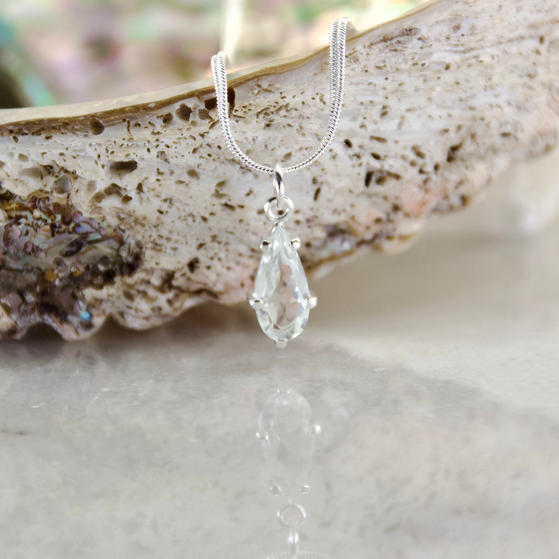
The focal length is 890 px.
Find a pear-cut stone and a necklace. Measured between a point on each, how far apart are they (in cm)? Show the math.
Pear-cut stone: at (282, 289), depth ~ 9.3 cm
Necklace: at (281, 247), depth ~ 9.3 cm
Gap in the image plane ~ 0.4 cm
Depth gap = 9.3 - 9.3 = 0.0 cm
Total distance = sqrt(gap in the image plane**2 + depth gap**2) = sqrt(0.4**2 + 0.0**2) = 0.4 cm
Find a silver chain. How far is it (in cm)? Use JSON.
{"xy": [333, 100], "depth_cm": 9.2}
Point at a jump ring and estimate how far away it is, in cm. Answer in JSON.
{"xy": [279, 187], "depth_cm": 9.2}
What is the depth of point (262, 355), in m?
0.095
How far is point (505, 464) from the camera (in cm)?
7.7
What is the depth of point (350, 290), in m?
0.113
